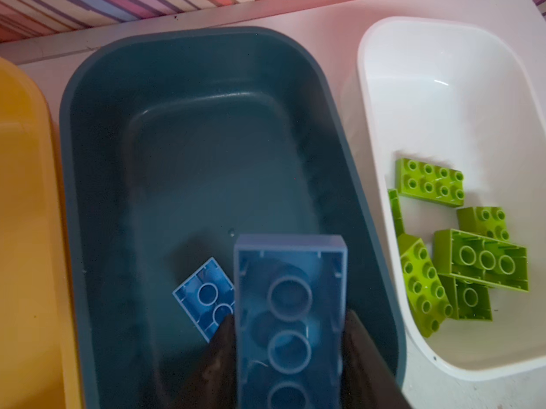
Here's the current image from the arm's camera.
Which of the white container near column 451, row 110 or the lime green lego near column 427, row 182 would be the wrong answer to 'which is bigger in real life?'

The lime green lego.

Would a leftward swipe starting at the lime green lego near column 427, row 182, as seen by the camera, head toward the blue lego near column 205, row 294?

Yes.

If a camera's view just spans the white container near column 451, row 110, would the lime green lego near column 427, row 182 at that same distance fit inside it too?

Yes.

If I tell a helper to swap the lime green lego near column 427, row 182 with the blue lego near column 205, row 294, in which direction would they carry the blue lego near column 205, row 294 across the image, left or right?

Right.

